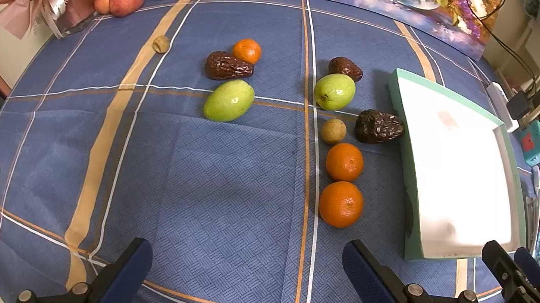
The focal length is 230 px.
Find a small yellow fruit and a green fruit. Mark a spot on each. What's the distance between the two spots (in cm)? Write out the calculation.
Small yellow fruit: at (333, 131), depth ~ 20.2 cm
Green fruit: at (232, 98), depth ~ 20.4 cm
Gap in the image plane ~ 10.0 cm
Depth gap = 20.4 - 20.2 = 0.2 cm
Straight-line distance = sqrt(gap in the image plane**2 + depth gap**2) = sqrt(10.0**2 + 0.2**2) = 10.0 cm
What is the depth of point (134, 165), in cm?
21.4
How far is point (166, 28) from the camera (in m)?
0.30
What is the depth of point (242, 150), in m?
0.22
